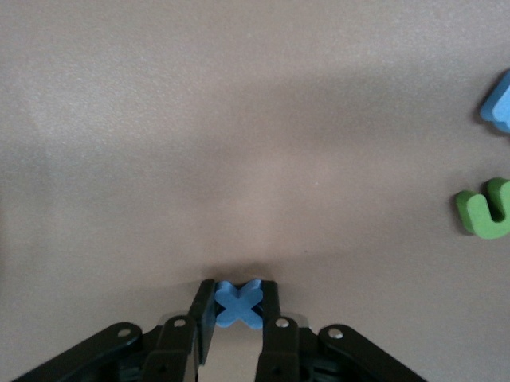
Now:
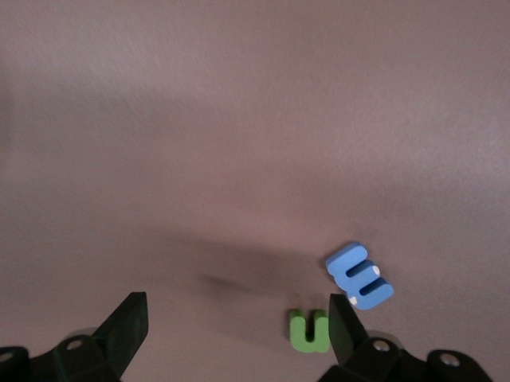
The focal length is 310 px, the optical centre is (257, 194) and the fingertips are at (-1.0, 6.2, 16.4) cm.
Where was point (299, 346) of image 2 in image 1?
[488, 232]
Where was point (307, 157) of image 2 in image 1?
out of view
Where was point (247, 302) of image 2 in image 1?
[398, 210]
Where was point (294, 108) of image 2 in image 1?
out of view
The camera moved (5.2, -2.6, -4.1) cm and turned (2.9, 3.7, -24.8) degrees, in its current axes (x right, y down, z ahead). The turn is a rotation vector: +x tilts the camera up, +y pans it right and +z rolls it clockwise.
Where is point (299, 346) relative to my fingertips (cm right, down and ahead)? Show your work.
Same point in image 1: (488, 232)
Lens distortion: small
With the camera's turn undone = (488, 232) rotated by (-2.9, -3.7, 24.8) degrees = (423, 333)
Disparity in x = 423 - 299 = 124 px
Pixels from centre = 423 - 257 = 166 px
Depth = (focal length · move right - pixels from centre · move ahead) / disparity = (310 · 5.2 - 166 · (-4.1)) / 124 = (1612 - (-680.6)) / 124 = 2292.6 / 124 = 18.5 cm
Right of the camera = (x - centre x) · depth / focal length = (299 - 257) · 18.5 / 310 = 2.5 cm
Down from the camera = (y - centre y) · depth / focal length = (346 - 194) · 18.5 / 310 = 9.1 cm
Offset = (right, down, depth) - fingertips = (2.5, 9.1, 18.5) - (-1.0, 6.2, 16.4) = (3.5, 2.9, 2.1) cm
Between the fingers? no
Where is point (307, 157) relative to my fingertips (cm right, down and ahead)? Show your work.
Same point in image 1: out of view, so can't triangulate
Estimated depth ≈ 16.9 cm
Right of the camera = (x - centre x) · depth / focal length = (307 - 257) · 16.9 / 310 = 2.7 cm
Down from the camera = (y - centre y) · depth / focal length = (157 - 194) · 16.9 / 310 = -2.0 cm
Offset = (right, down, depth) - fingertips = (2.7, -2.0, 16.9) - (-1.0, 6.2, 16.4) = (3.7, -8.2, 0.5) cm
Between the fingers? no
